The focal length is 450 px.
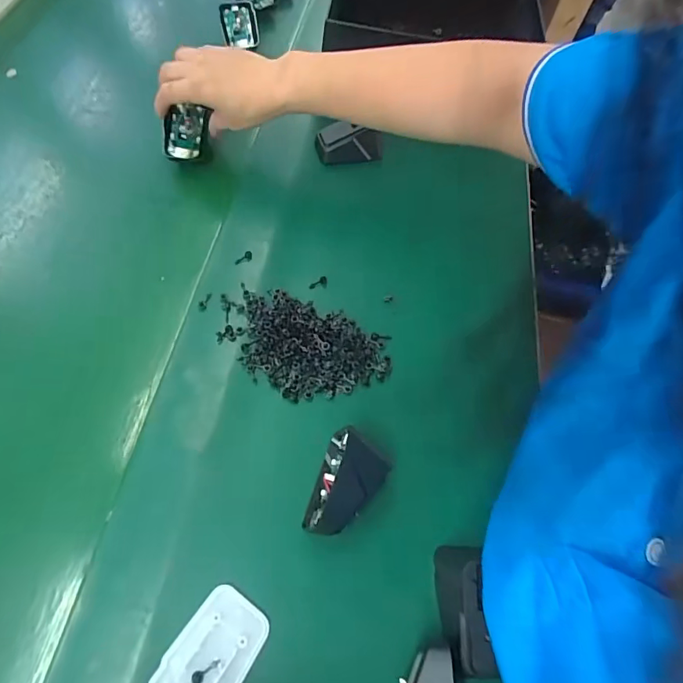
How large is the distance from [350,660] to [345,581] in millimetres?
41

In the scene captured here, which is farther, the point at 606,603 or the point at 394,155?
the point at 394,155

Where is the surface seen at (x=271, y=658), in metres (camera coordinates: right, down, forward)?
(-0.044, 0.189, 0.284)

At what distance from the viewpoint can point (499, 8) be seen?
1.821ft

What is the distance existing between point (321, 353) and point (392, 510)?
127mm

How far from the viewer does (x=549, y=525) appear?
23.2 centimetres

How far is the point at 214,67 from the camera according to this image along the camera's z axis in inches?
14.74

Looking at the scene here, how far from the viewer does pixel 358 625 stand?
30.0cm

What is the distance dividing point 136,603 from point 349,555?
0.138 meters

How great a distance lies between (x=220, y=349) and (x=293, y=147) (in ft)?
0.815

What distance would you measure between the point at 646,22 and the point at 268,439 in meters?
2.438

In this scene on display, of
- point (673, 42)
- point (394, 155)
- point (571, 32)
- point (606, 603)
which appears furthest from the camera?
point (571, 32)

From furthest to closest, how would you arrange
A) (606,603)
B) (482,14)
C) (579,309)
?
(579,309) > (482,14) > (606,603)

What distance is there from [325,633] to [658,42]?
39.9 cm

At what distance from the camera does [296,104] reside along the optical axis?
379 mm

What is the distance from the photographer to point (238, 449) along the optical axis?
337mm

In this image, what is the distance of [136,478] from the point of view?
31.9 centimetres

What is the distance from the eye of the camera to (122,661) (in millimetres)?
273

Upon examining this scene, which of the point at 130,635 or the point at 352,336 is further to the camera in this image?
the point at 352,336

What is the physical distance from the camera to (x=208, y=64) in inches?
14.77

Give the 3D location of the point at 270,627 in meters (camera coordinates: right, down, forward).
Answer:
(-0.046, 0.175, 0.291)

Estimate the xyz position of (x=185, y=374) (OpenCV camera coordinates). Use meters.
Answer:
(-0.127, 0.026, 0.355)
